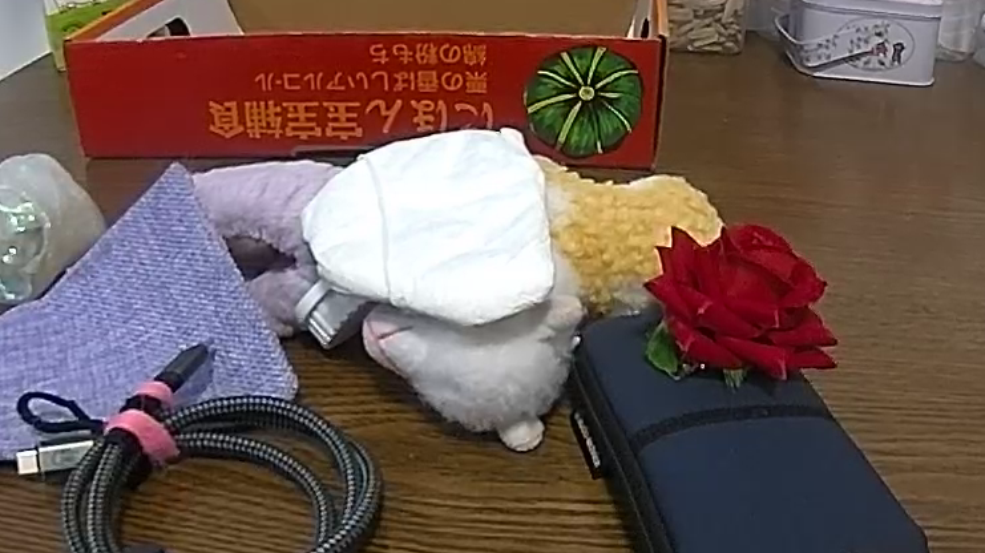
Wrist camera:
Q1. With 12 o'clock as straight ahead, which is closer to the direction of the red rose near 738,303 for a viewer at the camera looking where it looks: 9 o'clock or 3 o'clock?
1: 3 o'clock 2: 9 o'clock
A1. 1

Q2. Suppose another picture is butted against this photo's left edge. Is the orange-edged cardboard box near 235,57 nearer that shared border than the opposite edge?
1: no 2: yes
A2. 2

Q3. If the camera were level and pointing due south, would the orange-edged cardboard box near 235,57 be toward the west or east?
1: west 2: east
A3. 2

